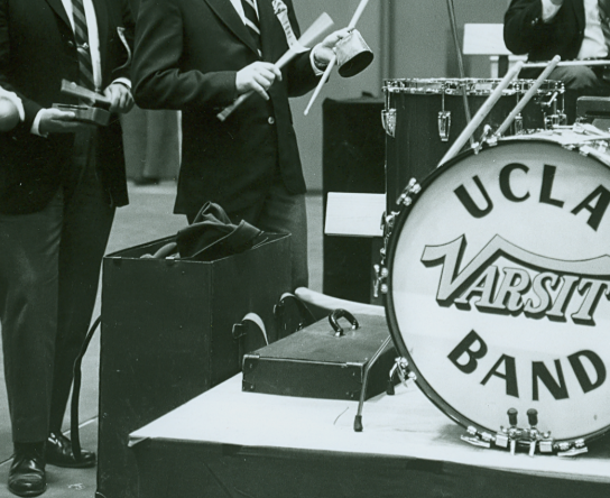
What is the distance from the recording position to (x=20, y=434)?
3.64 metres

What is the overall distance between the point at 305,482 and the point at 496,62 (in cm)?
263

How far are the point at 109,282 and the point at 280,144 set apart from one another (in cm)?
85

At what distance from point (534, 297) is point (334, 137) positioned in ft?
7.55

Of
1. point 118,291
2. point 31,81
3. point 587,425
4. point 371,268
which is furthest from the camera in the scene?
point 371,268

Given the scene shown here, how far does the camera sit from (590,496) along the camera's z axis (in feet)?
7.84

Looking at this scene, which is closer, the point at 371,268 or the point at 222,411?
the point at 222,411

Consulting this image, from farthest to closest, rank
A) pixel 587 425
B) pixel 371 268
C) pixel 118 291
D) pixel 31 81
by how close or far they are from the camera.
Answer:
pixel 371 268 → pixel 31 81 → pixel 118 291 → pixel 587 425

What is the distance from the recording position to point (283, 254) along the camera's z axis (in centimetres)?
347

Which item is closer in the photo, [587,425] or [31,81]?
[587,425]

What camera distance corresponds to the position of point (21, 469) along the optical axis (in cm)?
358

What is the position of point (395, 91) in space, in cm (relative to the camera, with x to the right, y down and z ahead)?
(28, -48, 349)

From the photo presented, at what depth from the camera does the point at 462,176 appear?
8.00 feet

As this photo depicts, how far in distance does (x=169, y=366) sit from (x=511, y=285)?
1046 mm

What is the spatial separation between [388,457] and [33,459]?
1.51m

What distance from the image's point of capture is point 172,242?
3.24 m

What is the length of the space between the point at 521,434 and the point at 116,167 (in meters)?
1.86

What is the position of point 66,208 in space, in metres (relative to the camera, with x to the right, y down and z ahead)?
(-0.77, -0.13, 3.74)

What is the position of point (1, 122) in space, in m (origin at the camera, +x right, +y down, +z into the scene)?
(-0.89, -0.37, 3.39)

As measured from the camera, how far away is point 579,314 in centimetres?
239

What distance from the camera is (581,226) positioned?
2375 mm

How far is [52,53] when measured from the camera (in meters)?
3.65

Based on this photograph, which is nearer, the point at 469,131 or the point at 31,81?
the point at 469,131
